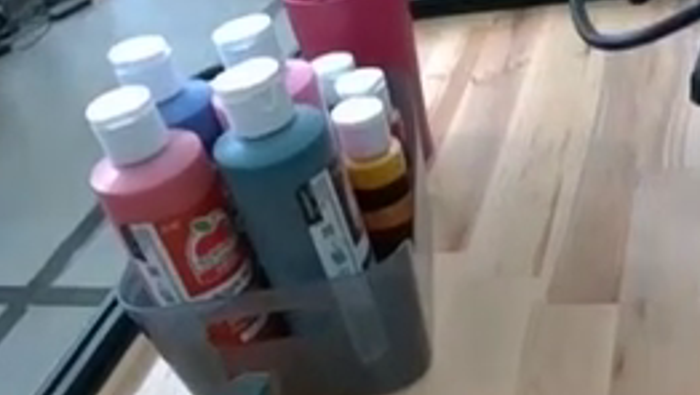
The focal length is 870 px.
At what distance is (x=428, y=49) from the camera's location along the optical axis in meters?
0.74

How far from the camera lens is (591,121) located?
575mm

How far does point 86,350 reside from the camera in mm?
498

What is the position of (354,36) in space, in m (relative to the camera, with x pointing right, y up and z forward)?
(0.004, 0.094, 0.521)

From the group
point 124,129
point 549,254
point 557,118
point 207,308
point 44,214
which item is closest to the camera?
point 124,129

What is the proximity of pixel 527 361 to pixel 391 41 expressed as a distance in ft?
0.72

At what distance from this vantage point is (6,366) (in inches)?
79.30

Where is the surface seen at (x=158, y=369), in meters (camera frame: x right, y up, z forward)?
(-0.106, -0.097, 0.485)

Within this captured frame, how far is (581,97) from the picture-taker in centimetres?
60.3

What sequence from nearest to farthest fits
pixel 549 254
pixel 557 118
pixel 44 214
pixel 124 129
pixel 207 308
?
1. pixel 124 129
2. pixel 207 308
3. pixel 549 254
4. pixel 557 118
5. pixel 44 214

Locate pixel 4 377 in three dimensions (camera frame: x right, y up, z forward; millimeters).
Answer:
(-776, -410, 1986)

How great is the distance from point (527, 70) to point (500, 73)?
0.068 ft

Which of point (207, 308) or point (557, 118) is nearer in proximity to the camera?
point (207, 308)

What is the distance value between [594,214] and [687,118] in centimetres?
11.2

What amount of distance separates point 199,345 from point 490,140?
0.27 metres

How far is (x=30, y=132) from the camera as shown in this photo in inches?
124.50

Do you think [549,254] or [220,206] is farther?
[549,254]

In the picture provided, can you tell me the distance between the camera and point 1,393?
76.27 inches

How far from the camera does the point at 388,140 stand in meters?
0.45

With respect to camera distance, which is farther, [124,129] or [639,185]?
[639,185]

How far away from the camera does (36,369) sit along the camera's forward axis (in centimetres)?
197.9

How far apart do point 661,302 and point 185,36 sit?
10.869ft

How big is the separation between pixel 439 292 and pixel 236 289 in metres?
0.13
